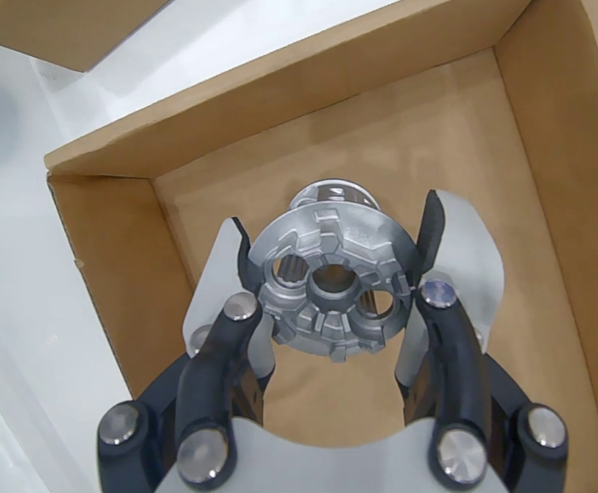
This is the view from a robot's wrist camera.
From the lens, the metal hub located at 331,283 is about 12 centimeters away.
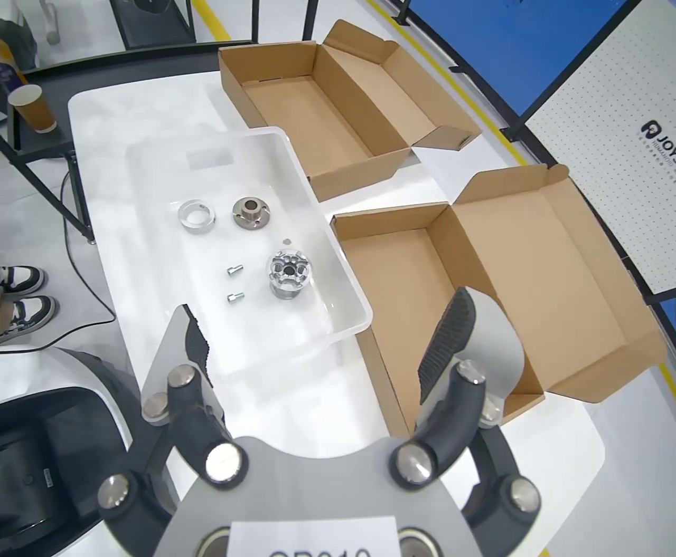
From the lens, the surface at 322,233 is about 31 centimeters away.
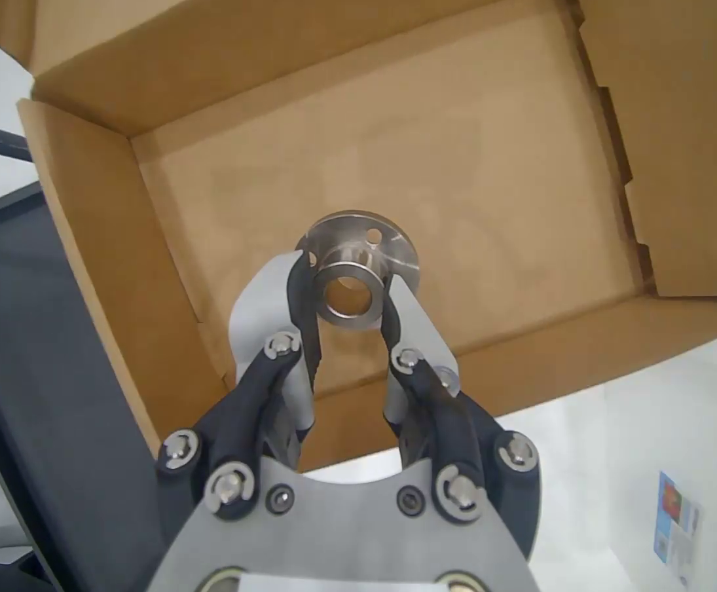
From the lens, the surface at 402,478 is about 7 centimeters away.
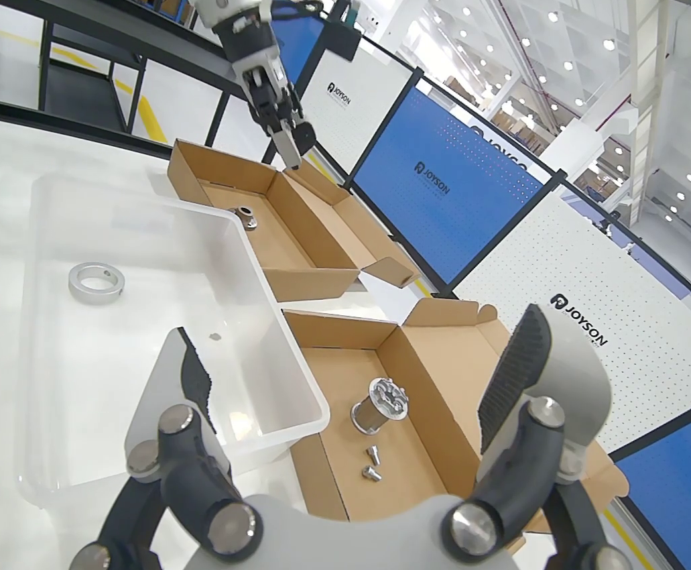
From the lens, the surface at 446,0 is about 505 centimeters away.
